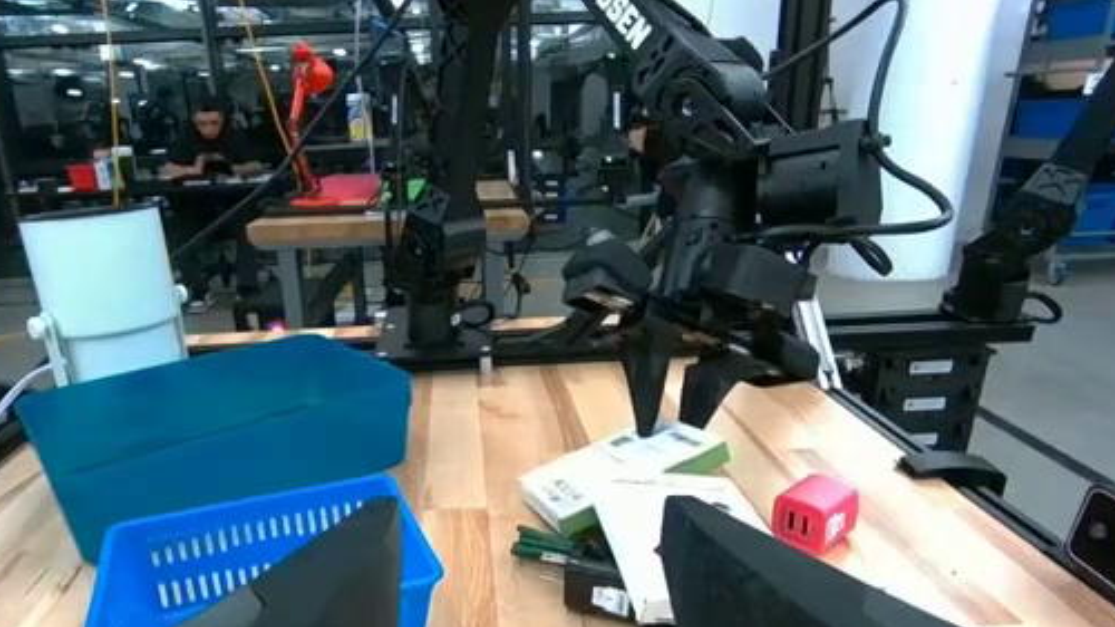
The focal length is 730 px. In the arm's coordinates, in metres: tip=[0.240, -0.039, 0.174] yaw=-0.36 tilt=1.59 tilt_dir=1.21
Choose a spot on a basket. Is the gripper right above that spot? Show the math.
Basket: pixel (179, 556)
Spot straight below the gripper: below the image
Gap right in the image ≈ -0.174 m
Gap up in the image ≈ 0.246 m
Image right, in the arm's axes = (cos(yaw), sin(yaw)) = (cos(-0.36), sin(-0.36)) = (0.936, -0.352)
Image up, in the arm's axes = (-sin(yaw), cos(yaw)) = (0.352, 0.936)
Move = gap right × image right + gap up × image up = -0.174 × (0.936, -0.352) + 0.246 × (0.352, 0.936) = (-0.076, 0.292) m
New position = tip + move = (0.240, -0.039) + (-0.076, 0.292) = (0.164, 0.253) m
Distance to move = √((-0.076)² + 0.292²) = 0.302 m
Lined up (within 0.02 m)? 0.302 ≥ 0.02, so no
